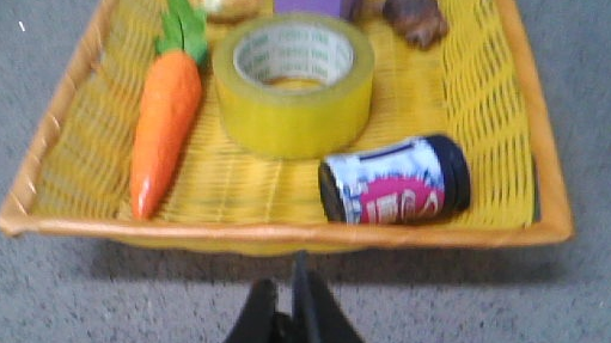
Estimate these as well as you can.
Question: Could you tell me the width of the tape?
Answer: 100 mm

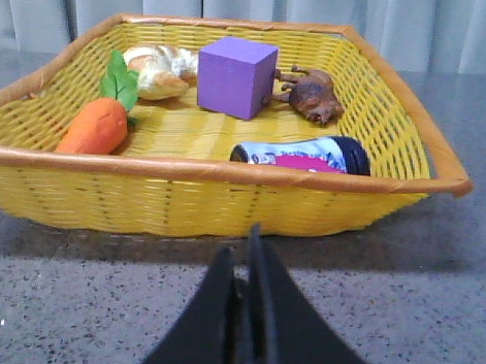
Question: Could you tell me the width of the purple block?
Answer: 76 mm

